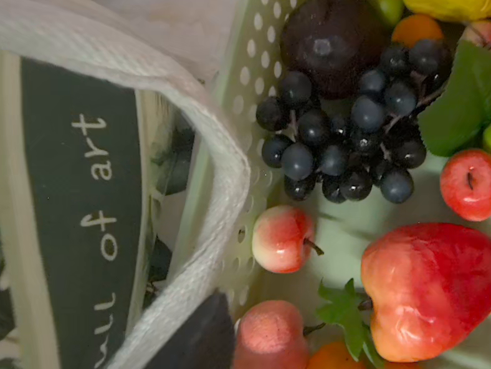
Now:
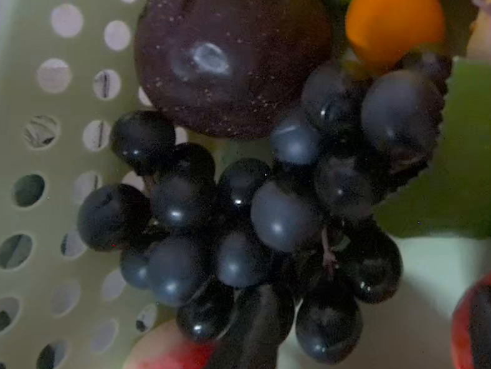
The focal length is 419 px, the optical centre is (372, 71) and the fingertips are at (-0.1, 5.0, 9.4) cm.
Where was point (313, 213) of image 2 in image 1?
[383, 113]
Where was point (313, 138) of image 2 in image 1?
[383, 79]
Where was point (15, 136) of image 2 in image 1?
[238, 75]
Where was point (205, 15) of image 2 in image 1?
[335, 23]
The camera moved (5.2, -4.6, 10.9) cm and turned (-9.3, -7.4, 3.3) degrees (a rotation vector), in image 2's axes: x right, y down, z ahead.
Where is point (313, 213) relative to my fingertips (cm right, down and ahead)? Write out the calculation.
In image 1: (383, 113)
Lens distortion: small
With the camera's turn undone = (383, 113) rotated by (9.3, 7.4, -3.3) degrees = (438, 43)
Shift in y = 43 - 213 = -170 px
Pixels from centre = 43 - 71 = -28 px
Depth = (focal length * move down - pixels from centre * move ahead) / shift = (419 * (-4.6) - (-28) * 10.9) / (-170) = (-1927.4 - (-305.2)) / (-170) = -1622.2 / (-170) = 9.5 cm
Right of the camera ~ -1.4 cm
Down from the camera ~ 3.0 cm
From the fingertips = (right, down, depth) - fingertips = (-1.4, 3.0, 9.5) - (-0.1, 5.0, 9.4) = (-1.3, -2.0, 0.1) cm
Would the fingertips close on that exact spot? maybe
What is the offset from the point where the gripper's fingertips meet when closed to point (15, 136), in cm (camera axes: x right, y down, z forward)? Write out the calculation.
In image 1: (238, 75)
Lens distortion: small
With the camera's turn undone = (238, 75) rotated by (9.3, 7.4, -3.3) degrees = (293, 13)
Shift in x = 293 - 15 = 278 px
Pixels from centre = 293 - 372 = -79 px
Depth = (focal length * move right - pixels from centre * move ahead) / shift = (419 * 5.2 - (-79) * 10.9) / 278 = (2178.8 - (-861.1)) / 278 = 3039.9 / 278 = 10.9 cm
Right of the camera = (x - centre x) * depth / focal length = (15 - 372) * 10.9 / 419 = -9.3 cm
Down from the camera = (y - centre y) * depth / focal length = (136 - 71) * 10.9 / 419 = 1.7 cm
From the fingertips = (right, down, depth) - fingertips = (-9.3, 1.7, 10.9) - (-0.1, 5.0, 9.4) = (-9.2, -3.3, 1.5) cm
Would the fingertips close on that exact spot? no
